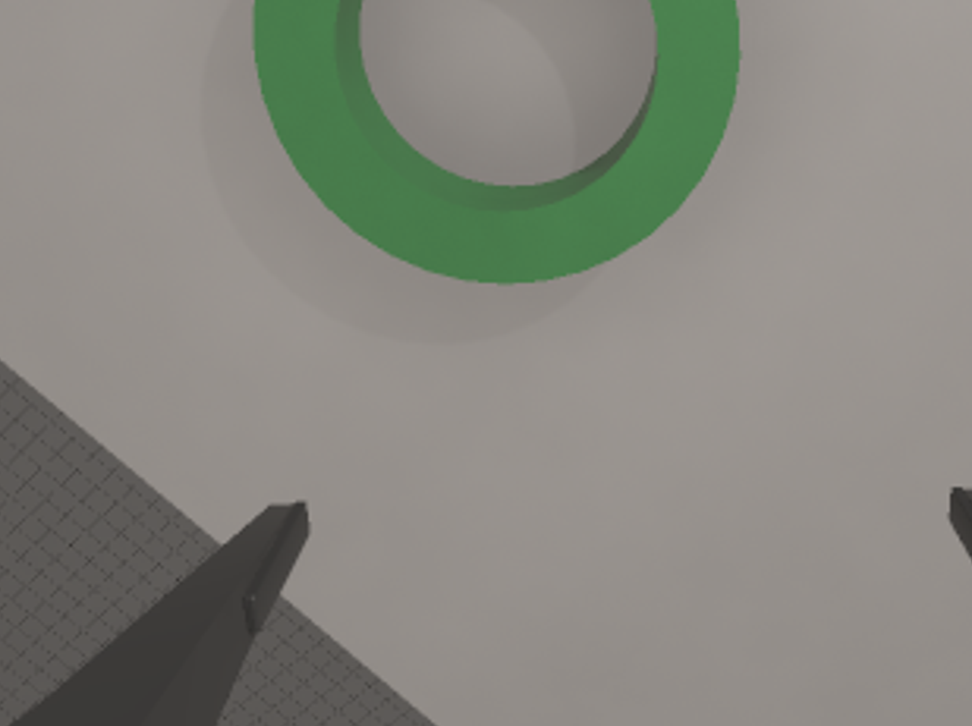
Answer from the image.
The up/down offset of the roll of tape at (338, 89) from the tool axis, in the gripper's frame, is 0.05 meters up.
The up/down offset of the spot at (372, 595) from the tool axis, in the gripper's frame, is 0.11 meters down.
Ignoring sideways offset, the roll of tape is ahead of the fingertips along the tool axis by 0.11 meters.
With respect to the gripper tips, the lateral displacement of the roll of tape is 0.07 meters left.
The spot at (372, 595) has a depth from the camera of 0.33 meters.
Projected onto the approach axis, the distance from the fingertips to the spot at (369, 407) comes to 0.14 meters.
